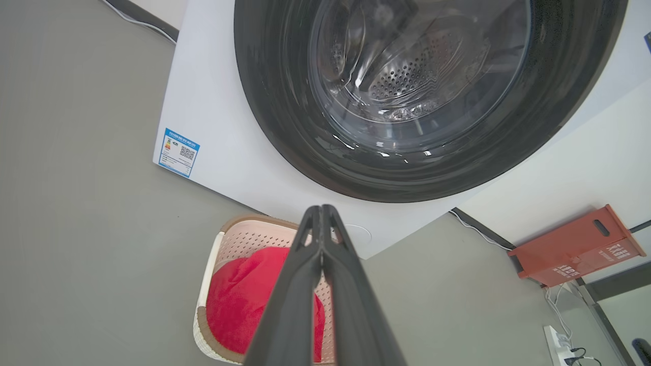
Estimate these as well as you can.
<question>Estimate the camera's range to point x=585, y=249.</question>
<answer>About 1064 millimetres.</answer>
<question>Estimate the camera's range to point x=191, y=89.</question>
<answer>About 411 millimetres.</answer>
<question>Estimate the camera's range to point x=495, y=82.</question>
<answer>About 359 millimetres.</answer>
